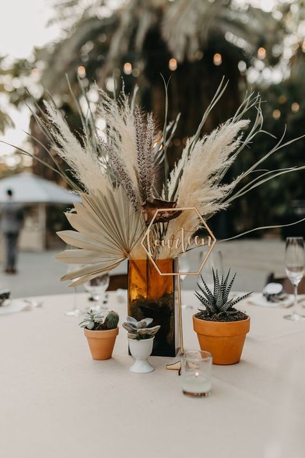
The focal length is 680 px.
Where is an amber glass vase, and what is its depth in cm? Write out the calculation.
Location: (155, 301)
Edges: (143, 259), (170, 355)
Span in pixels = sqrt((170 - 143)**2 + (355 - 259)**2) = 100 px
True span ~ 19.5 cm
Depth = focal length * true span / span in pixels = 680 * 19.5 / 100 = 132.6 cm
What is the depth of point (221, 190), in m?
1.27
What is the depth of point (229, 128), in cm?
124.5
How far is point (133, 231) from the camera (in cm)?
132.8
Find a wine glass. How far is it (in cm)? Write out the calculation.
Location: (184, 269)
Edges: (183, 253), (185, 308)
Span in pixels = sqrt((185 - 183)**2 + (308 - 253)**2) = 55 px
True span ~ 14.7 cm
Depth = focal length * true span / span in pixels = 680 * 14.7 / 55 = 181.7 cm
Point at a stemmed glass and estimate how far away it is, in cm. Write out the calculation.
Location: (75, 307)
Edges: (73, 264), (74, 315)
Span in pixels = sqrt((74 - 73)**2 + (315 - 264)**2) = 51 px
True span ~ 13.5 cm
Depth = focal length * true span / span in pixels = 680 * 13.5 / 51 = 180.0 cm
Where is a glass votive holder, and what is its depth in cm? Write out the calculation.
Location: (196, 373)
Edges: (195, 350), (197, 397)
Span in pixels = sqrt((197 - 195)**2 + (397 - 350)**2) = 47 px
True span ~ 8.0 cm
Depth = focal length * true span / span in pixels = 680 * 8.0 / 47 = 115.7 cm
